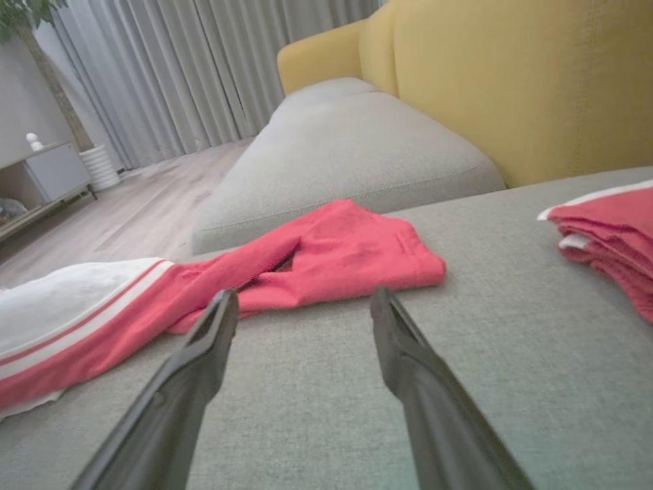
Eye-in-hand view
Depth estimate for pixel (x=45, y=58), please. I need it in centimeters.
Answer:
262.3 cm
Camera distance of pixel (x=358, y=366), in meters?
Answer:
0.185 m
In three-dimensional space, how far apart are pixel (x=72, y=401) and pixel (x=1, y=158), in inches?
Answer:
118.9 in
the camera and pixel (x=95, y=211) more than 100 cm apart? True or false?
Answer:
true
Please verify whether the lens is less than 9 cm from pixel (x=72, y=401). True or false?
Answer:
false
